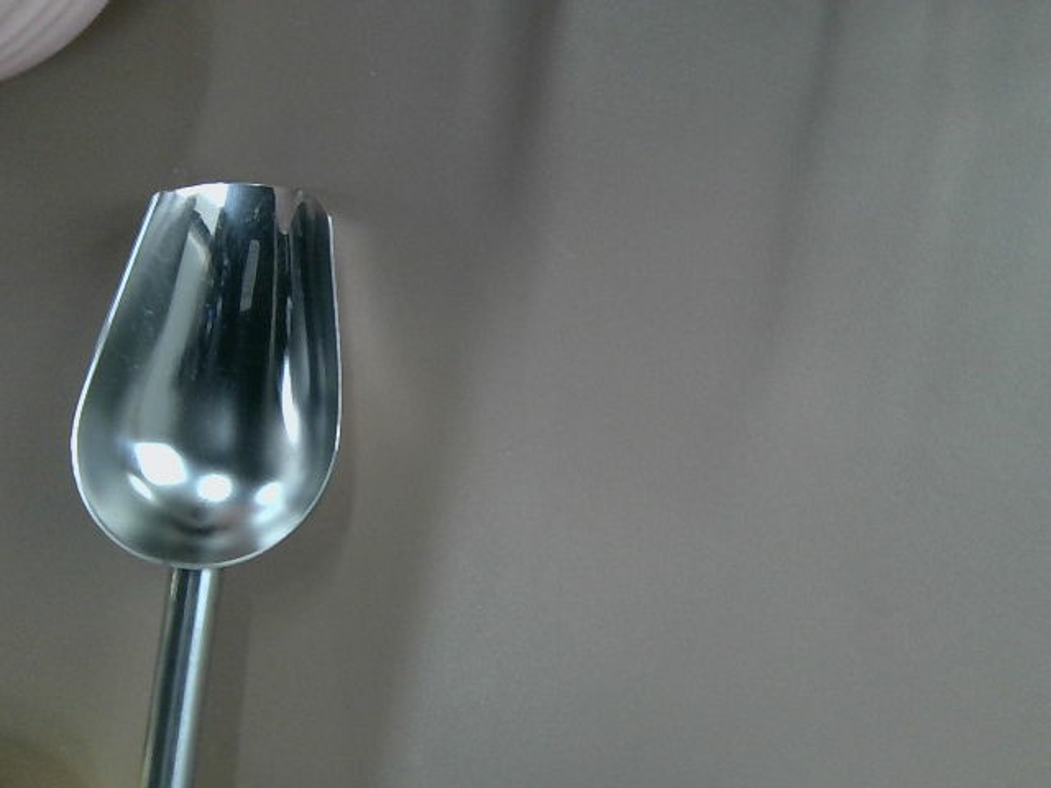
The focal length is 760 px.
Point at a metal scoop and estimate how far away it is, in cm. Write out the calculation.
Location: (207, 396)
Edges: (72, 441), (306, 516)
Size in the image = sqrt((306 - 72)**2 + (516 - 441)**2) = 246 px
Physical size ~ 8.8 cm
Distance = focal length * physical size / size in the image = 760 * 8.8 / 246 = 27.2 cm
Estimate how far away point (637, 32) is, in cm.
29.0
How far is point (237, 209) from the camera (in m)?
0.287
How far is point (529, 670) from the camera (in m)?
0.312
